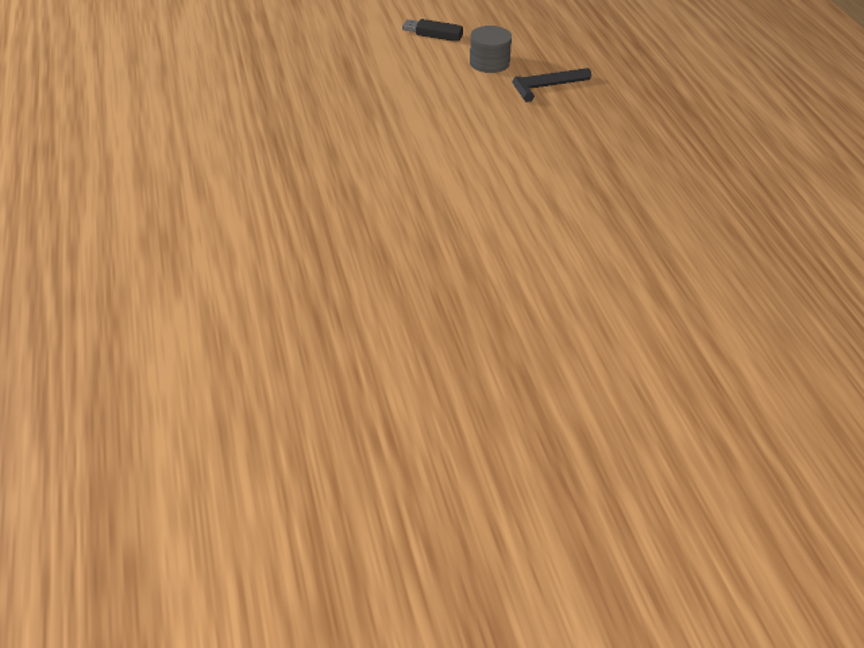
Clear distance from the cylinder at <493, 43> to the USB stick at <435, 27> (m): 0.024 meters
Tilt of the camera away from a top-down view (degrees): 47°
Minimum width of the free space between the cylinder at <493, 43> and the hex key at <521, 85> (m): 0.023 meters
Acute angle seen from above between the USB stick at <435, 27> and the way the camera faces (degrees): 73°
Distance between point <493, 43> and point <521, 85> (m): 0.043 meters
